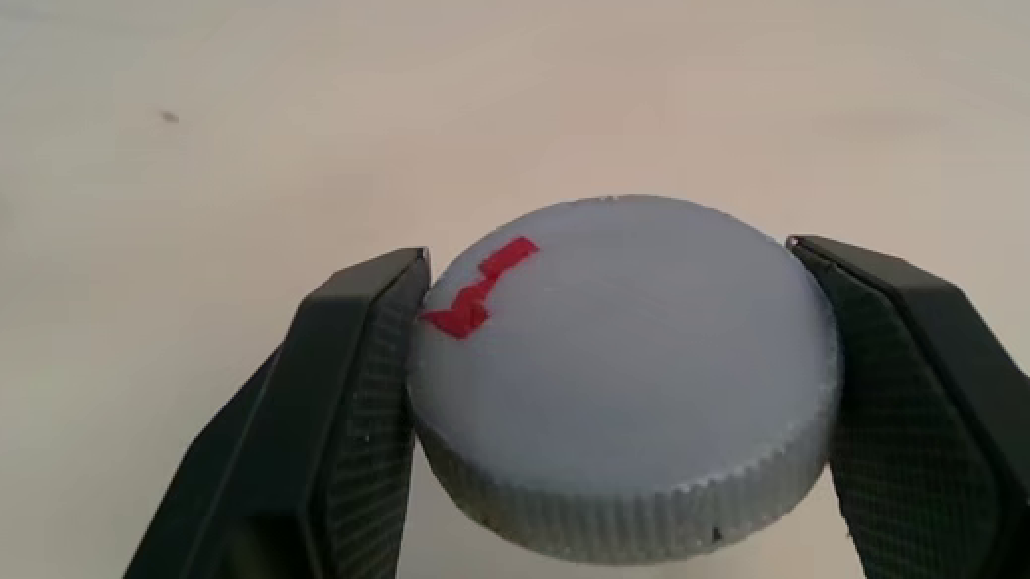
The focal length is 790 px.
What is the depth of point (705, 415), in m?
0.07
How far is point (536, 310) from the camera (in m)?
0.09
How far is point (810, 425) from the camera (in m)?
0.07
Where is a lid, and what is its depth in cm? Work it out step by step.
Pixel: (624, 371)
Endpoints: (407, 380), (840, 380)
Size in the image = 840 - 407 = 433 px
Physical size ≈ 4.4 cm
Depth = focal length * physical size / size in the image = 790 * 4.4 / 433 = 8.0 cm
